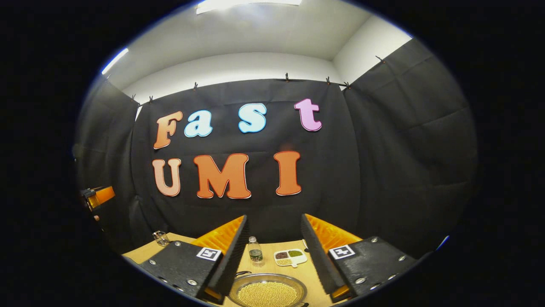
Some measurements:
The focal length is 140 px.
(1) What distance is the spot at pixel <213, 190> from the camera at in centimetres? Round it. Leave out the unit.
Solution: 75
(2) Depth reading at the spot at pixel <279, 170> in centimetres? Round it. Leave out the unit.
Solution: 82
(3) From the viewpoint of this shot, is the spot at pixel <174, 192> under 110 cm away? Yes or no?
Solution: yes
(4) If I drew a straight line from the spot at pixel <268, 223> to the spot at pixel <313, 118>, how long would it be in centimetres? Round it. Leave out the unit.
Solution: 84
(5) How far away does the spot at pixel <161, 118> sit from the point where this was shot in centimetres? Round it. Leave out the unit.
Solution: 75
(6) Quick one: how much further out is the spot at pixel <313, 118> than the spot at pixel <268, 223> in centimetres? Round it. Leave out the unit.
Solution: 12
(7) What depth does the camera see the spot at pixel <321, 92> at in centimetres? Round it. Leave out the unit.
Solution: 95
